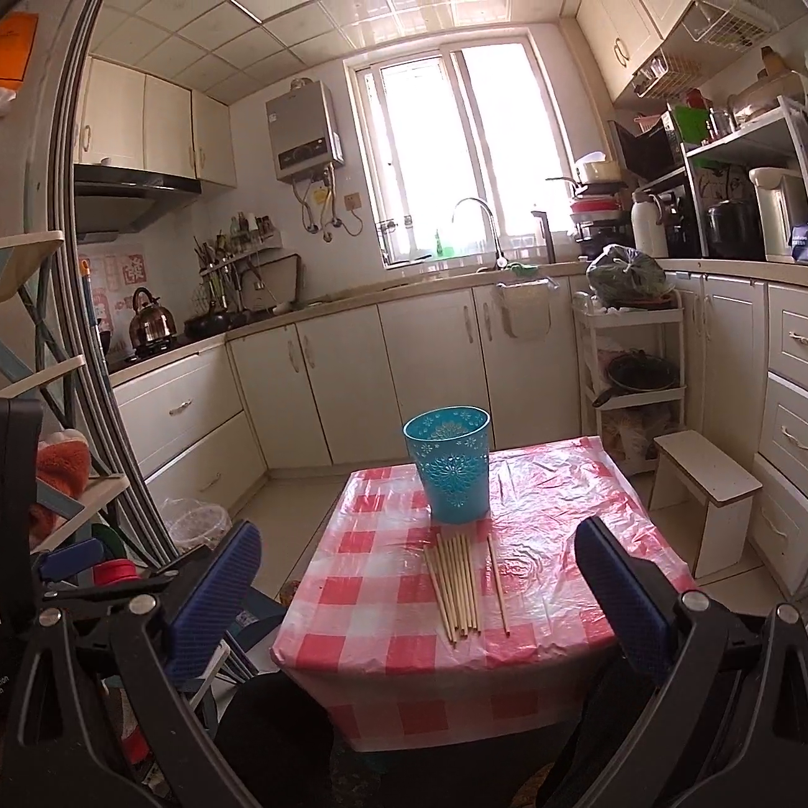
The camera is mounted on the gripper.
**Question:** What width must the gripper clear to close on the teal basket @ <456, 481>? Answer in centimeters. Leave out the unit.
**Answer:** 11.1

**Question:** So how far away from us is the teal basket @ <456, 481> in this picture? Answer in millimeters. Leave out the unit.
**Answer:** 573

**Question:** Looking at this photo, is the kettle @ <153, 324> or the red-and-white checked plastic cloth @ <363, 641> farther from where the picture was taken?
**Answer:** kettle

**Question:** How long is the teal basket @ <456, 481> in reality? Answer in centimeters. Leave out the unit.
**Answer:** 19.4

